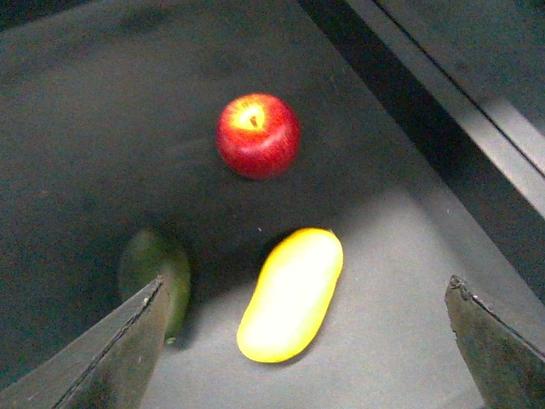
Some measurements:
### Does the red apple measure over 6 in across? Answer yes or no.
no

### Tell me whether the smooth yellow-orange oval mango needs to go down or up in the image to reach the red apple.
up

